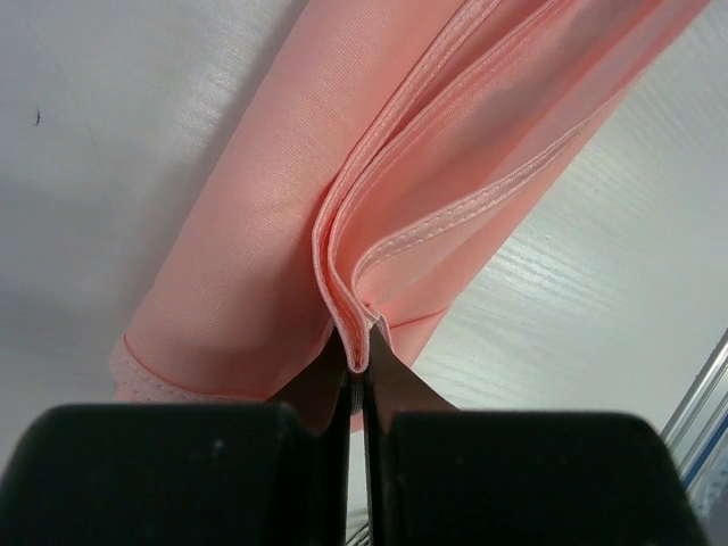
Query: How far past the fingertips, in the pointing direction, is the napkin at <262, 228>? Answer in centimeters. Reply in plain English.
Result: Along the tool axis, the napkin at <262, 228> sits beyond the tool tip by 1.0 centimeters.
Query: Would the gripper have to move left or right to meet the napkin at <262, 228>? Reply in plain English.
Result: The napkin at <262, 228> lies to the gripper's left.
